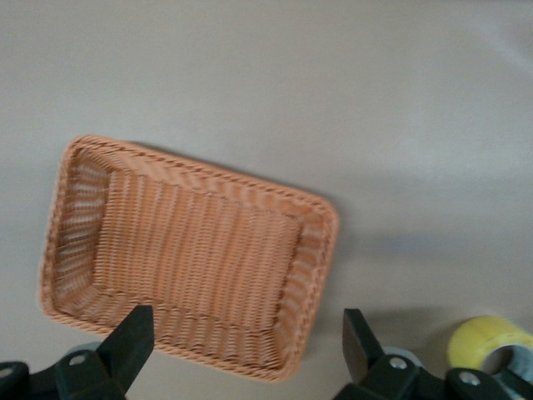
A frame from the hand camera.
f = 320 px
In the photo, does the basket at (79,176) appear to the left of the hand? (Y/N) Y
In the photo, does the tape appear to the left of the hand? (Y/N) N
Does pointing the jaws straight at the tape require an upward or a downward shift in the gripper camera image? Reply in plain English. Nudge it down.
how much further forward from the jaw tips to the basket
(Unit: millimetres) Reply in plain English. About 248 mm along the axis.
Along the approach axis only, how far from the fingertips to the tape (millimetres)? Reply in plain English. Something like 246 mm.
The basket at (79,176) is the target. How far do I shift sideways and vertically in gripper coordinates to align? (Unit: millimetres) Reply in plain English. It's 230 mm left and 75 mm up.
